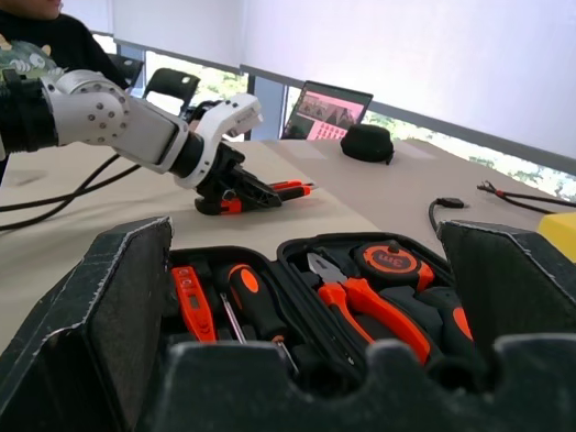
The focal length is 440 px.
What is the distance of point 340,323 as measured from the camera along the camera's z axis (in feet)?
0.935

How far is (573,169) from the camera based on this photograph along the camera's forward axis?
80.4cm

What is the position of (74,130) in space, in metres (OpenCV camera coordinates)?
(-0.172, -0.069, 0.345)

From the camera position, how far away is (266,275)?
1.092 ft

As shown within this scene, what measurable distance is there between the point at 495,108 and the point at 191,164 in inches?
29.04

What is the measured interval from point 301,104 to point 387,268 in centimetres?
93.2

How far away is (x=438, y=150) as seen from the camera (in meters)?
0.897

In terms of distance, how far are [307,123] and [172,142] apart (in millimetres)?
829

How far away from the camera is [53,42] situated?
105.1 centimetres

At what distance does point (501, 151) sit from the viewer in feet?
2.932

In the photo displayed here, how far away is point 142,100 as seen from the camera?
389 mm

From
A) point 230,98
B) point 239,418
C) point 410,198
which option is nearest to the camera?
point 239,418

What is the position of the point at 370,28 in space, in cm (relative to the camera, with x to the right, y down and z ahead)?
(22.3, -50.5, 116.9)

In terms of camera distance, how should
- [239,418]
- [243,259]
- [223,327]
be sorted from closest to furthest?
[239,418]
[223,327]
[243,259]

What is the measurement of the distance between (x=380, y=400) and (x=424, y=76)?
1.106 metres

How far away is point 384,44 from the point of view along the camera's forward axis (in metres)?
1.136

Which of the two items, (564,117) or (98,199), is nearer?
(98,199)

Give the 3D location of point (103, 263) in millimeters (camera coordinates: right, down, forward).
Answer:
(-29, 7, 68)

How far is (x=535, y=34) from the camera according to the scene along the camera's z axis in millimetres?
836

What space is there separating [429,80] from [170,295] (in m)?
0.924

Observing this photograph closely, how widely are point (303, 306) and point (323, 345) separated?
40 millimetres

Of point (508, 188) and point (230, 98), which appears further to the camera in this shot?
point (508, 188)

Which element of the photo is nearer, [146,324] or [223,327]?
[146,324]
